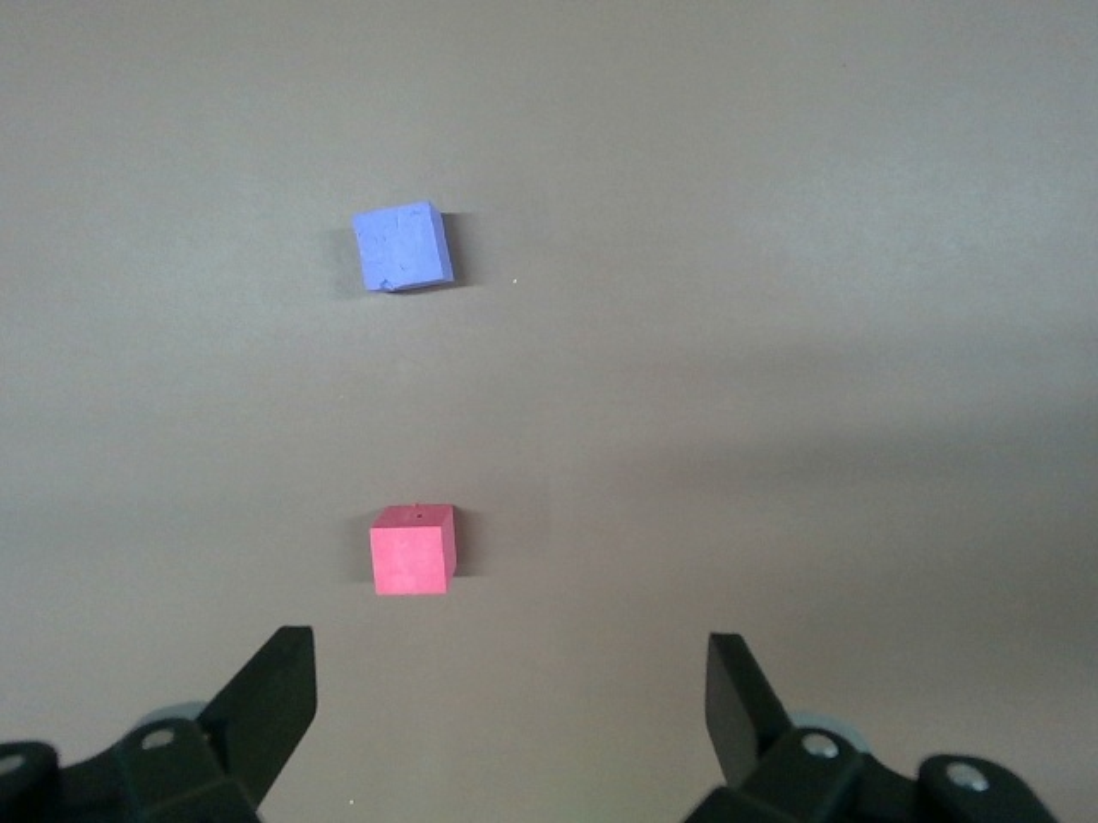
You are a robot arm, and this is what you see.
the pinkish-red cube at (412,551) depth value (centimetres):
54.8
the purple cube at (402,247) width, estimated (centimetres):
7.1
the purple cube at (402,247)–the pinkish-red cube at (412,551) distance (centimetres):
24.3
